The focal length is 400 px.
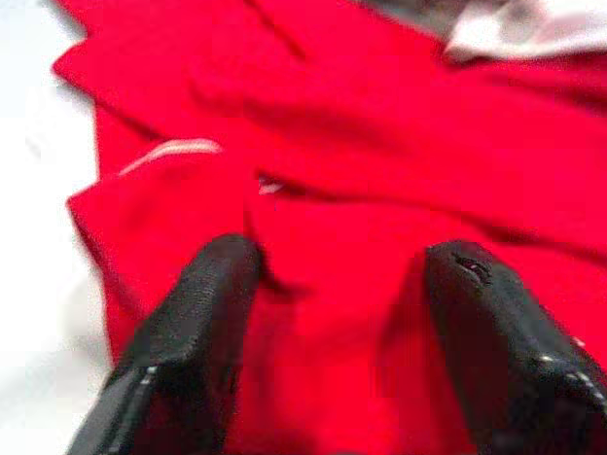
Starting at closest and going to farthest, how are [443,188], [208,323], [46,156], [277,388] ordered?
[208,323] → [277,388] → [443,188] → [46,156]

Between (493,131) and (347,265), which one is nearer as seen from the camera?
(347,265)

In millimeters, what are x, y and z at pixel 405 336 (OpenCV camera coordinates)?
(24, 26, 94)

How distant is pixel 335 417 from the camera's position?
89 mm

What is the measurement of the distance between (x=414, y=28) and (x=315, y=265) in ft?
0.574

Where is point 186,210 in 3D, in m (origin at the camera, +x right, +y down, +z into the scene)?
(-0.034, -0.005, 0.115)

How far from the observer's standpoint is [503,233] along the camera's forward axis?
0.378 feet

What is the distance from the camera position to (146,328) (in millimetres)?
62

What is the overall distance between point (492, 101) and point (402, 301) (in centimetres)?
10.2

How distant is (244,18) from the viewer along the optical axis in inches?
8.47

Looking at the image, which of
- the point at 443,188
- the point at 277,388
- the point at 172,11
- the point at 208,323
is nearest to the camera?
the point at 208,323

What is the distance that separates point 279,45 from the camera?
195 mm

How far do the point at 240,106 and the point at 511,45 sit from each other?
0.398 ft

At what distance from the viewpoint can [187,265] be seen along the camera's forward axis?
0.254 ft

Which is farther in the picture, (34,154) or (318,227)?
(34,154)

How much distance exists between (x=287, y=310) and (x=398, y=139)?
0.214 ft

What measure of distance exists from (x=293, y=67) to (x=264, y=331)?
120 mm

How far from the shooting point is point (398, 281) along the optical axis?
0.099 meters

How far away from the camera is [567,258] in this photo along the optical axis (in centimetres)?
11.0

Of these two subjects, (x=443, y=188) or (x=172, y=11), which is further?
(x=172, y=11)

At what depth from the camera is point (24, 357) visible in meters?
0.113

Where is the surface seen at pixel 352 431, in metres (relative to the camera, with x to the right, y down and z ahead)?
(0.011, 0.044, 0.086)

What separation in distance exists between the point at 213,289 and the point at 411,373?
0.161ft
